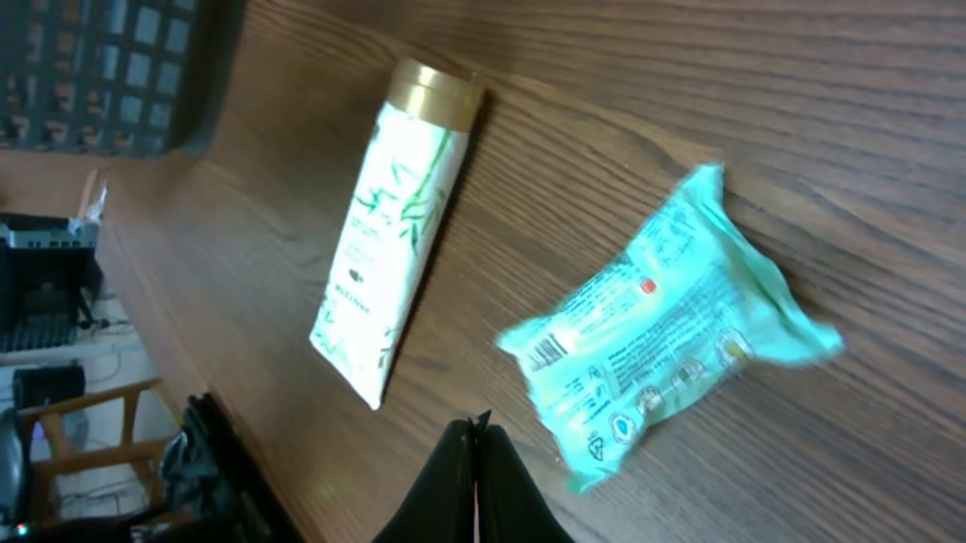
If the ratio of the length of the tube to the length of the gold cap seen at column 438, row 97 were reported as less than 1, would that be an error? Yes
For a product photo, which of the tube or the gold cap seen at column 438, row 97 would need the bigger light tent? The tube
